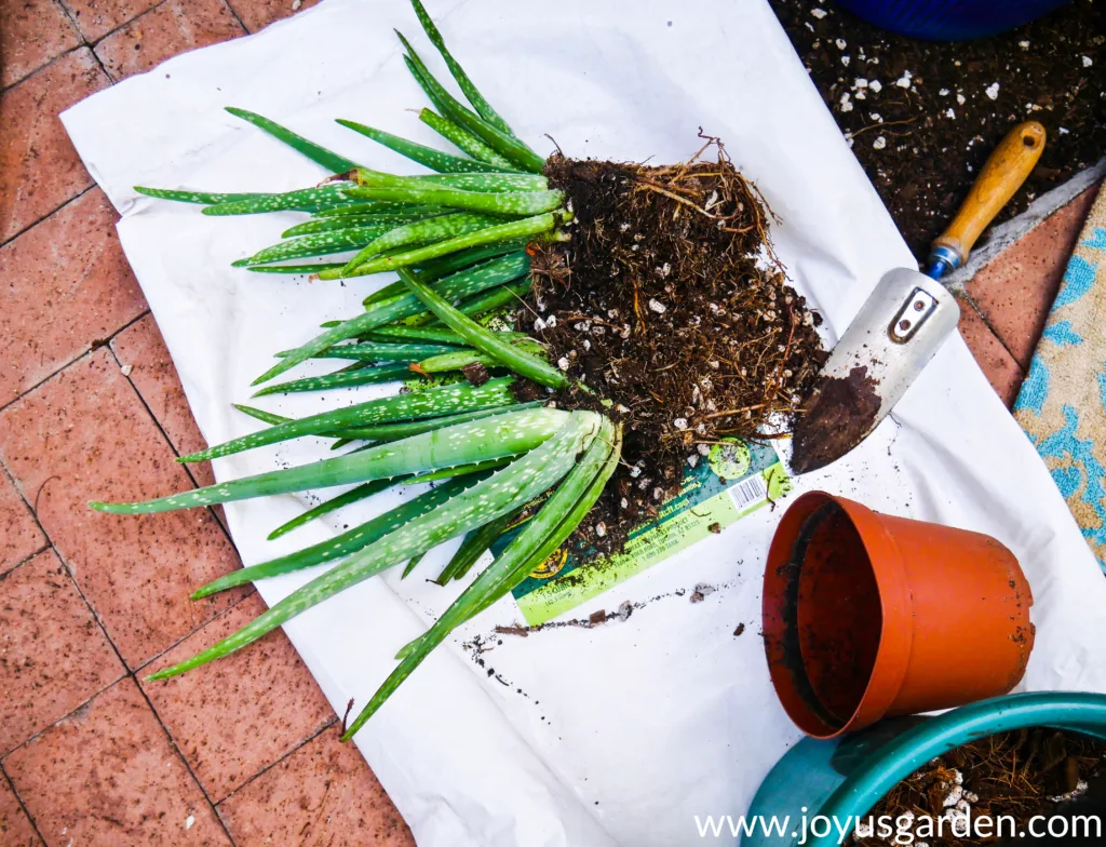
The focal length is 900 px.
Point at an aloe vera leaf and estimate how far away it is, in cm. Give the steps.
Pixel: (375, 462)
Endpoints: (96, 509), (564, 422)
Span in pixels = √((564 - 96)² + (509 - 422)²) = 476 px
Real span ≈ 31.8 cm
Depth = focal length · real span / span in pixels = 900 · 31.8 / 476 = 60.1 cm
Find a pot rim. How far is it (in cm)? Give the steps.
Pixel: (888, 610)
Endpoints: (833, 496), (848, 730)
Span in pixels = √((848 - 833)² + (730 - 496)²) = 234 px
Real span ≈ 15.6 cm
Depth = focal length · real span / span in pixels = 900 · 15.6 / 234 = 60.0 cm
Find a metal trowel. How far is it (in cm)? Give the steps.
Pixel: (904, 320)
Endpoints: (797, 472), (1040, 124)
Span in pixels = √((1040 - 797)² + (472 - 124)²) = 424 px
Real span ≈ 33.2 cm
Depth = focal length · real span / span in pixels = 900 · 33.2 / 424 = 70.5 cm
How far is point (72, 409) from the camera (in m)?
0.790
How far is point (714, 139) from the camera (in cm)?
72.5
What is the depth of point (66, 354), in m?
0.793
